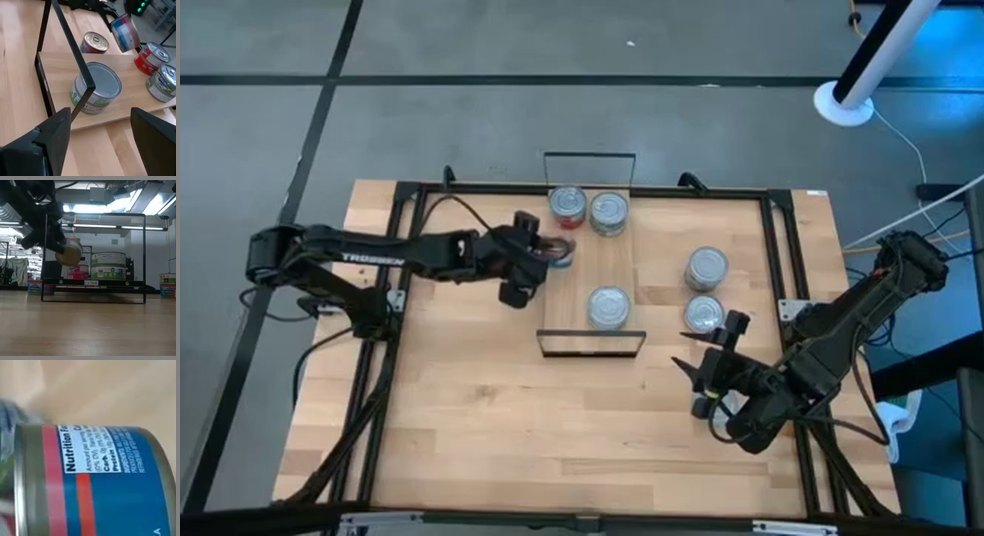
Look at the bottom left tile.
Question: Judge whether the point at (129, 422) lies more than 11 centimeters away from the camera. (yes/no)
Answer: yes

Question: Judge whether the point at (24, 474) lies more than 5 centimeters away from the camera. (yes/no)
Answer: yes

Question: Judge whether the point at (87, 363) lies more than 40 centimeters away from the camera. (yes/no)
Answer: no

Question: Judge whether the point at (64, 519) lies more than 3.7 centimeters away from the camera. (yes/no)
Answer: yes

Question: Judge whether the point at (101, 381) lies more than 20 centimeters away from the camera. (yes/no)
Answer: yes

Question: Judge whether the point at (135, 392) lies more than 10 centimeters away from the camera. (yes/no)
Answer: yes

